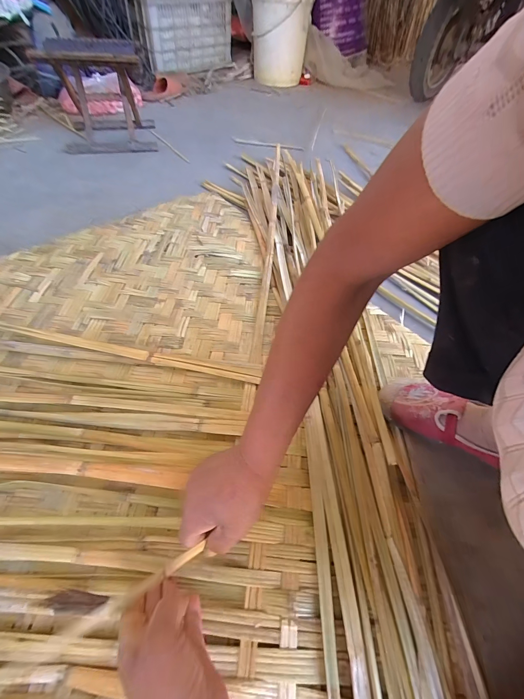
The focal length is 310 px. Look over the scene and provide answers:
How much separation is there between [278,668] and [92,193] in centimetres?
105.5

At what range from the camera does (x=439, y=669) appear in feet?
1.026

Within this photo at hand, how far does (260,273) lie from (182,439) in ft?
1.314

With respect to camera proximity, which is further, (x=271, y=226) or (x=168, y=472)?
(x=271, y=226)

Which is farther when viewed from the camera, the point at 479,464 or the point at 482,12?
the point at 482,12

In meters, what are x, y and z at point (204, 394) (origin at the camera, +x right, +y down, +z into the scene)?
(-0.093, 0.074, 0.500)

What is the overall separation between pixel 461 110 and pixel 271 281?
0.506 m

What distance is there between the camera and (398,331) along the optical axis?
0.600 metres

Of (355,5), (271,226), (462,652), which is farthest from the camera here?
(355,5)

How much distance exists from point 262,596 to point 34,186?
1.099 meters

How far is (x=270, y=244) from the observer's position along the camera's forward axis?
0.719 metres

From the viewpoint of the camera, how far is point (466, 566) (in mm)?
372

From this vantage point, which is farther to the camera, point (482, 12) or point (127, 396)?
point (482, 12)

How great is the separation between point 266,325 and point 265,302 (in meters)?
0.059

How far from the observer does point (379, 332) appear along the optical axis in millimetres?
600

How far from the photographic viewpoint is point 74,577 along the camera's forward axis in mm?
343

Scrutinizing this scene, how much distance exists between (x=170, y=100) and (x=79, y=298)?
4.167ft

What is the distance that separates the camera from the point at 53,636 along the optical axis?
0.314 m

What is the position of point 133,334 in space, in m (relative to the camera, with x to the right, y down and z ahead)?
(-0.240, -0.028, 0.570)

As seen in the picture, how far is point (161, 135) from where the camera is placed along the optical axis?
1.116m

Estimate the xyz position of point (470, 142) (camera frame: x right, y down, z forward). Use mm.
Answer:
(110, -109, 161)

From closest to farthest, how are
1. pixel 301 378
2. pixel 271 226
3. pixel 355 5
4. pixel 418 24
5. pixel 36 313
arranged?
pixel 301 378 → pixel 36 313 → pixel 271 226 → pixel 355 5 → pixel 418 24

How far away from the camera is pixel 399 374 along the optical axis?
1.786 ft
